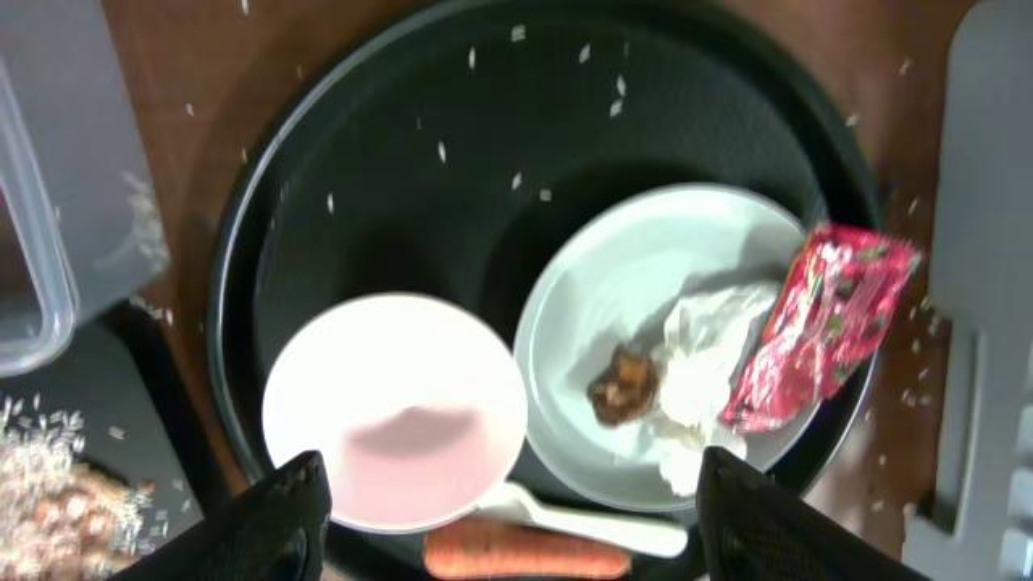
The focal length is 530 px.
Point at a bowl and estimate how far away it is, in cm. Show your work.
Location: (396, 384)
Edge pixels: (307, 325), (485, 493)
Size in the image = √((485 − 307)² + (493 − 325)²) = 245 px
Physical size ≈ 11.9 cm
Depth = focal length × physical size / size in the image = 530 × 11.9 / 245 = 25.7 cm
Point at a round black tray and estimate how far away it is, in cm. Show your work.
Location: (431, 231)
Edge pixels: (211, 297), (789, 61)
Size in the image = √((789 − 211)² + (297 − 61)²) = 624 px
Physical size ≈ 30.3 cm
Depth = focal length × physical size / size in the image = 530 × 30.3 / 624 = 25.7 cm
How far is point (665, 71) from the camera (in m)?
0.265
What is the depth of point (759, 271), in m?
0.297
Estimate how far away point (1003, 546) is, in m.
0.308
